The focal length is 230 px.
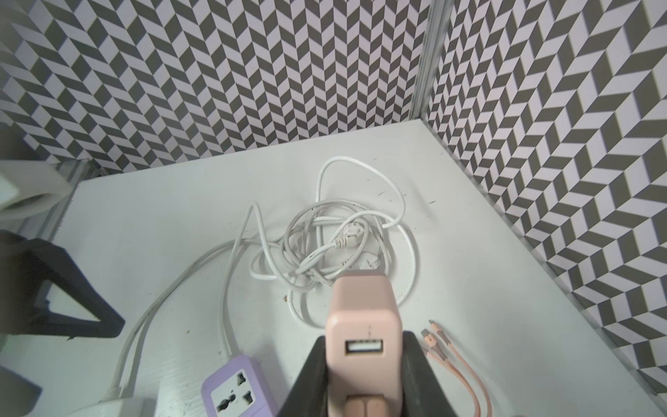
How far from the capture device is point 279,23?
0.41 m

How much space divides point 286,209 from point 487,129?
39.2 centimetres

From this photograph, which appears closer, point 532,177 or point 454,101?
point 532,177

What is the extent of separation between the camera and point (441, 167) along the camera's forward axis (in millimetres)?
481

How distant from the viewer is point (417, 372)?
0.07 metres

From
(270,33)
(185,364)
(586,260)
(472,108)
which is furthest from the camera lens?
(472,108)

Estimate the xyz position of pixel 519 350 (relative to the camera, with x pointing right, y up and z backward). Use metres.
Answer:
(0.200, -0.151, -0.288)

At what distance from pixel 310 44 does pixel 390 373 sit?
52.4cm

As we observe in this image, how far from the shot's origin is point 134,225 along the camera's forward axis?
377 mm

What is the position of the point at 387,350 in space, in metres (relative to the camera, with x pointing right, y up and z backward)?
(0.010, -0.039, -0.074)

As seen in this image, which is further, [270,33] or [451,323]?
[270,33]

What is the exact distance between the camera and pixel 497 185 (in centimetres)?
43.7

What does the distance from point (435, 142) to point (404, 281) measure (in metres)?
0.33

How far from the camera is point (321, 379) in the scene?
7.1cm

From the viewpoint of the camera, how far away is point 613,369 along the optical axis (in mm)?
280

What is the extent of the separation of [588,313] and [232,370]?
1.523 ft

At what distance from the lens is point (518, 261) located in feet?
1.20

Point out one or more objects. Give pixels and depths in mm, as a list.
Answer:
- pink plug [362,325]: 73 mm
